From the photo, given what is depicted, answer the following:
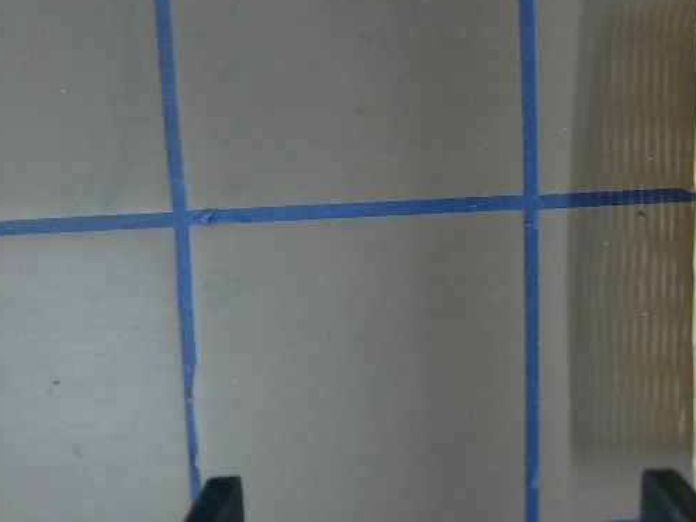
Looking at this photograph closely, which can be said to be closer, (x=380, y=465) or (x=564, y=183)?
(x=564, y=183)

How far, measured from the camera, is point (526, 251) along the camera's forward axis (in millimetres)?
445

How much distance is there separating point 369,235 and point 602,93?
18.4 cm

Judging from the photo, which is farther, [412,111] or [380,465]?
[380,465]

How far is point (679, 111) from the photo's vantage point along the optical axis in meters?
0.427

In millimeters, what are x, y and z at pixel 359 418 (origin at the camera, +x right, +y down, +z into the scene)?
(8, 112, 465)

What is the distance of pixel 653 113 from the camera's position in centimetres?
42.8

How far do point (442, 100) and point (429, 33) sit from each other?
45 mm

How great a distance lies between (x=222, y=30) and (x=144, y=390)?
0.825ft

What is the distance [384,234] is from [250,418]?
161 mm

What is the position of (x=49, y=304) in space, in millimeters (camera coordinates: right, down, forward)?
(-204, 30, 462)

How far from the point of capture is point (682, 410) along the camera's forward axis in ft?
1.495

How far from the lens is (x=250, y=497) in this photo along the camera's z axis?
18.75 inches

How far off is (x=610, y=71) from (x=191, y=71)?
0.278 m

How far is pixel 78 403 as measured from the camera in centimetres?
47.1

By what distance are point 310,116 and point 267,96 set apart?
0.031 m

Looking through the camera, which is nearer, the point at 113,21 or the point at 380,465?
the point at 113,21

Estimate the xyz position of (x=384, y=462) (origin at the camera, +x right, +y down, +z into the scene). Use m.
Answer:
(0.026, 0.144, 0.469)

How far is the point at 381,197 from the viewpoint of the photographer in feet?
1.455

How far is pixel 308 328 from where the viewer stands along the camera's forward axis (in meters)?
0.458

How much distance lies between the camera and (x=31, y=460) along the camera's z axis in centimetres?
47.8
